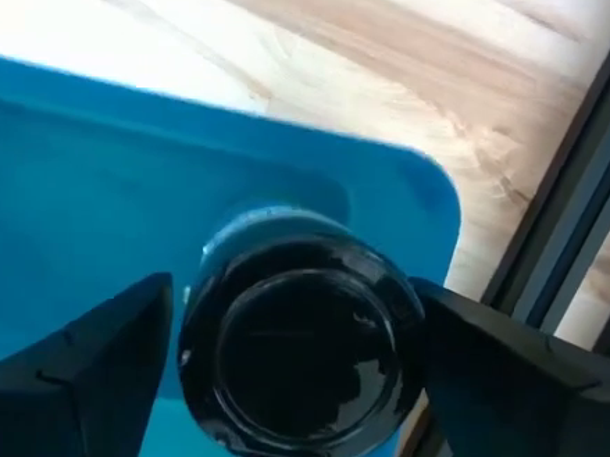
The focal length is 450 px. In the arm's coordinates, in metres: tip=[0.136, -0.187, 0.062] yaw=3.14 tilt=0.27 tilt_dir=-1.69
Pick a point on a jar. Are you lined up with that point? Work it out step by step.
Jar: at (298, 341)
Where the gripper would land: (292, 295)
Error right in the image ~ -0.003 m
Error up in the image ~ -0.001 m
Image right, in the arm's axes = (cos(yaw), sin(yaw)) = (cos(3.14), sin(3.14)) = (-1.000, 0.002)
Image up, in the arm's axes = (-sin(yaw), cos(yaw)) = (-0.002, -1.000)
Move = error right * image right + error up * image up = -0.003 * (-1.000, 0.002) + (-0.001) * (-0.002, -1.000) = (0.003, 0.001) m
Goal = tip + move = (0.136, -0.187) + (0.003, 0.001) = (0.139, -0.186) m
Distance to move = sqrt(0.003**2 + 0.001**2) = 0.003 m
Lined up (within 0.02 m)? 0.003 < 0.02, so yes
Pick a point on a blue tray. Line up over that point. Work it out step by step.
Blue tray: at (53, 186)
Where the gripper would land: (292, 295)
Error right in the image ~ -0.086 m
Error up in the image ~ 0.025 m
Image right, in the arm's axes = (cos(yaw), sin(yaw)) = (cos(3.14), sin(3.14)) = (-1.000, 0.002)
Image up, in the arm's axes = (-sin(yaw), cos(yaw)) = (-0.002, -1.000)
Move = error right * image right + error up * image up = -0.086 * (-1.000, 0.002) + 0.025 * (-0.002, -1.000) = (0.086, -0.025) m
Goal = tip + move = (0.136, -0.187) + (0.086, -0.025) = (0.222, -0.212) m
Distance to move = sqrt(0.086**2 + (-0.025)**2) = 0.090 m
Lined up already (within 0.02 m)? 0.090 >= 0.02, so no
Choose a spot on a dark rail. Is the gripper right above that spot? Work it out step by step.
Dark rail: at (595, 174)
Where the gripper would land: (292, 295)
Error right in the image ~ 0.119 m
Error up in the image ~ 0.029 m
Image right, in the arm's axes = (cos(yaw), sin(yaw)) = (cos(3.14), sin(3.14)) = (-1.000, 0.002)
Image up, in the arm's axes = (-sin(yaw), cos(yaw)) = (-0.002, -1.000)
Move = error right * image right + error up * image up = 0.119 * (-1.000, 0.002) + 0.029 * (-0.002, -1.000) = (-0.119, -0.029) m
Goal = tip + move = (0.136, -0.187) + (-0.119, -0.029) = (0.017, -0.216) m
Distance to move = sqrt((-0.119)**2 + (-0.029)**2) = 0.122 m
Lined up (within 0.02 m)? 0.122 >= 0.02, so no
